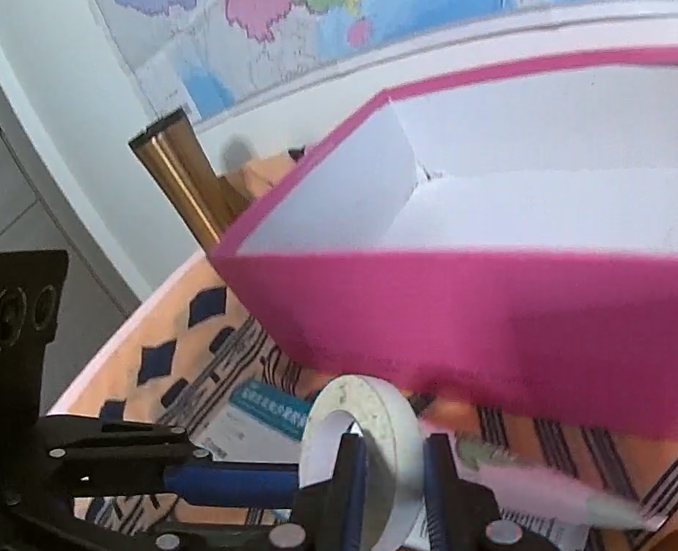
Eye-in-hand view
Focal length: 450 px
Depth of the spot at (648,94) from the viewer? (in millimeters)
About 252 mm.
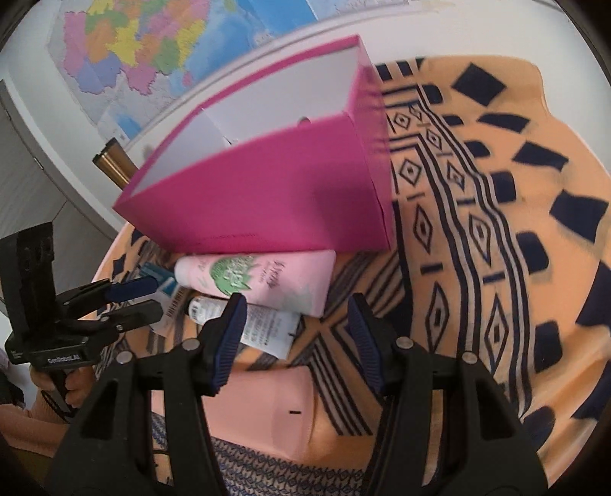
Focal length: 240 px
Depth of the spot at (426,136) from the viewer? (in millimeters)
About 206 mm.
